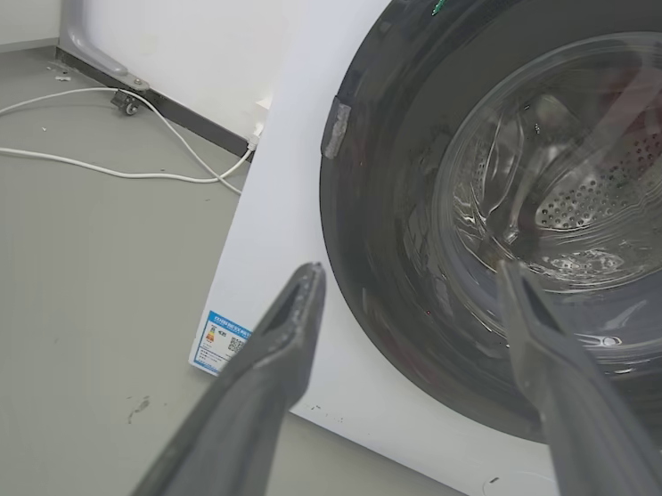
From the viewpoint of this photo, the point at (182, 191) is 103.1 centimetres away.
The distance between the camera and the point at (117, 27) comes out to 112.6 centimetres.
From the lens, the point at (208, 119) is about 117.7 centimetres away.
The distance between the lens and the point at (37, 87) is 113.5 centimetres.
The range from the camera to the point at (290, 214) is 46.2 centimetres.
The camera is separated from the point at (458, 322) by 44.4 centimetres.
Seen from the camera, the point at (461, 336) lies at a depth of 44.4 centimetres.
